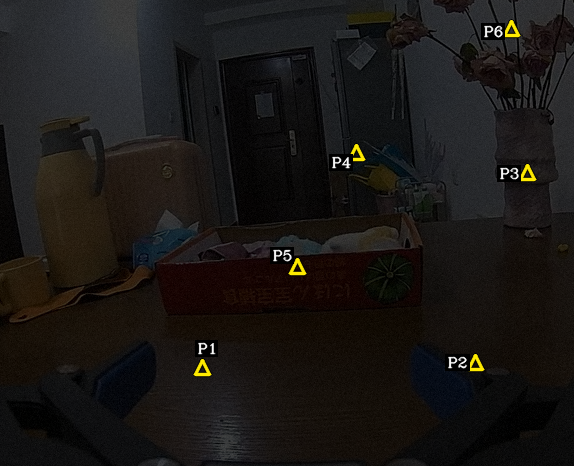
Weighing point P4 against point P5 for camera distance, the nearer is point P5.
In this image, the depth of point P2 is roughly 32.8 cm.
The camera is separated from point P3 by 71.8 cm.
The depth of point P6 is 106.6 cm.
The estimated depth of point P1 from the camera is 38.5 cm.
